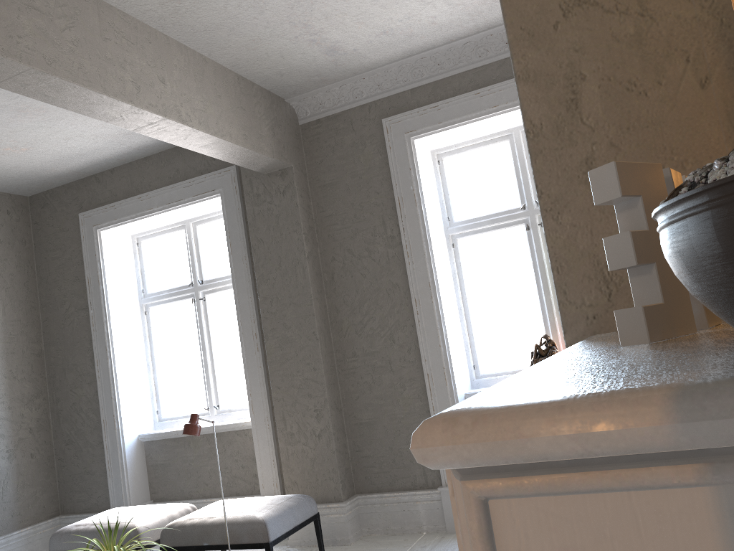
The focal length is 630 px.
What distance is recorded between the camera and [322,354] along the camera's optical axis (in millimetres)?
4633

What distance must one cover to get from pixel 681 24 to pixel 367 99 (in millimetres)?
4100

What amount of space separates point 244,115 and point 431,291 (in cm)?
176

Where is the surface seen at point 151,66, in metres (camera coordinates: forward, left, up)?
(3.51, 1.34, 1.16)

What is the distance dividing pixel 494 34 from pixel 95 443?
4800 millimetres

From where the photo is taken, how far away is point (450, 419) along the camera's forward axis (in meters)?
0.24

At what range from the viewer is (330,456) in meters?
4.55

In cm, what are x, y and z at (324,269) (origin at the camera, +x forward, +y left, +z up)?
(486, 54, 5)

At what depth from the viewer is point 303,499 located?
4133 mm

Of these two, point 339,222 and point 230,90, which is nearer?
point 230,90

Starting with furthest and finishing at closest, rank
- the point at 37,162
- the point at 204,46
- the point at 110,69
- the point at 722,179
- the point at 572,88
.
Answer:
the point at 37,162
the point at 204,46
the point at 110,69
the point at 572,88
the point at 722,179

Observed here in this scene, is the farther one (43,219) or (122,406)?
(43,219)

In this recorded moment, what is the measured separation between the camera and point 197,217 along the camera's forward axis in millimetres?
5806

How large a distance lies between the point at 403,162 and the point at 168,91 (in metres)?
1.70

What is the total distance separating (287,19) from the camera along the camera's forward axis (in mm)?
3725

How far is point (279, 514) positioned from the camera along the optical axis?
3.86 meters

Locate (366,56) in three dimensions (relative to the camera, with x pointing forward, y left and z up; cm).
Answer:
(436, 19, 151)

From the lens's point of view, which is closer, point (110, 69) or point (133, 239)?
point (110, 69)

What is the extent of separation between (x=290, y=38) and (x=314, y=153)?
1111 millimetres

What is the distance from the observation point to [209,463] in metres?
5.46

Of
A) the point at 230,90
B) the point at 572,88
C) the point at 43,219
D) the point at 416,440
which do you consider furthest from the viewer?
the point at 43,219

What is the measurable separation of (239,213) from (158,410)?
214 cm

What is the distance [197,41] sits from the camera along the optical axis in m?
3.82
